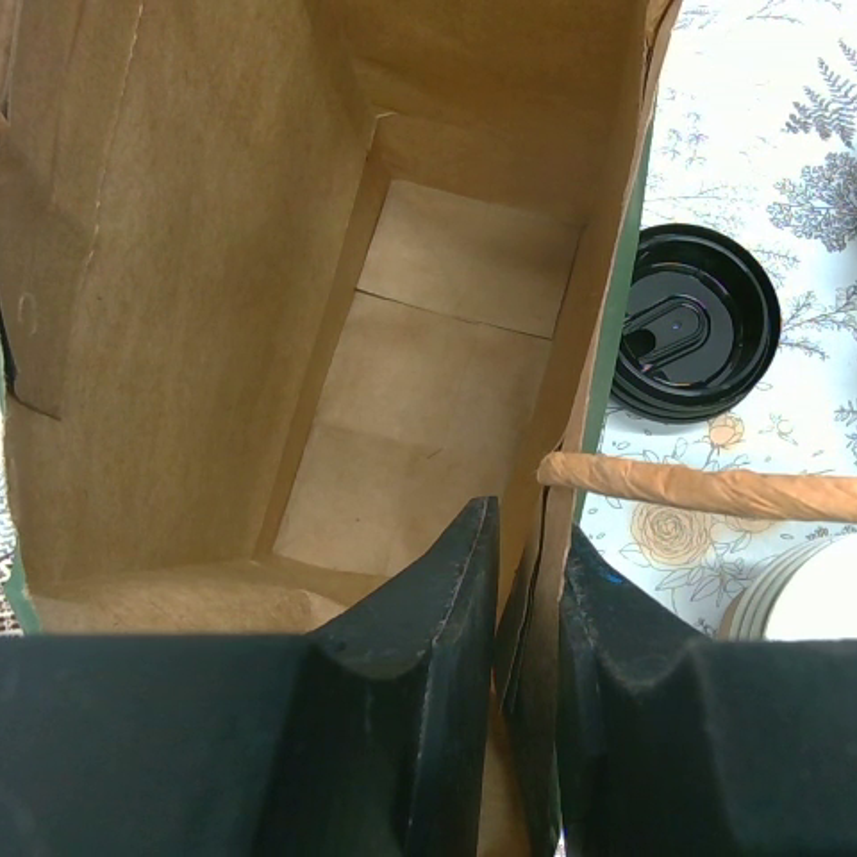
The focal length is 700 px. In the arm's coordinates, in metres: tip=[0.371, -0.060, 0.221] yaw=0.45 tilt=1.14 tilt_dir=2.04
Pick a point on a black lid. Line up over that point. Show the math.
Black lid: pixel (704, 311)
Going straight down, the gripper lands at: (538, 577)
Error right in the picture ≈ 0.081 m
Error up in the picture ≈ 0.125 m
Picture right, in the arm's axes = (cos(yaw), sin(yaw)) = (cos(0.45), sin(0.45)) = (0.900, 0.435)
Picture up, in the arm's axes = (-sin(yaw), cos(yaw)) = (-0.435, 0.900)
Move = error right × picture right + error up × picture up = 0.081 × (0.900, 0.435) + 0.125 × (-0.435, 0.900) = (0.019, 0.148) m
New position = tip + move = (0.371, -0.060) + (0.019, 0.148) = (0.390, 0.088) m
Distance to move = √(0.019² + 0.148²) = 0.149 m
Lined up to begin with (within 0.02 m)? 0.149 ≥ 0.02, so no
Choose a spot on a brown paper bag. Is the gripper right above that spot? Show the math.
Brown paper bag: pixel (299, 236)
Going straight down, the gripper lands at: (538, 577)
Error right in the picture ≈ -0.083 m
Error up in the picture ≈ 0.110 m
Picture right, in the arm's axes = (cos(yaw), sin(yaw)) = (cos(0.45), sin(0.45)) = (0.900, 0.435)
Picture up, in the arm's axes = (-sin(yaw), cos(yaw)) = (-0.435, 0.900)
Move = error right × picture right + error up × picture up = -0.083 × (0.900, 0.435) + 0.110 × (-0.435, 0.900) = (-0.123, 0.063) m
New position = tip + move = (0.371, -0.060) + (-0.123, 0.063) = (0.248, 0.003) m
Distance to move = √((-0.123)² + 0.063²) = 0.138 m
Lined up (within 0.02 m)? 0.138 ≥ 0.02, so no
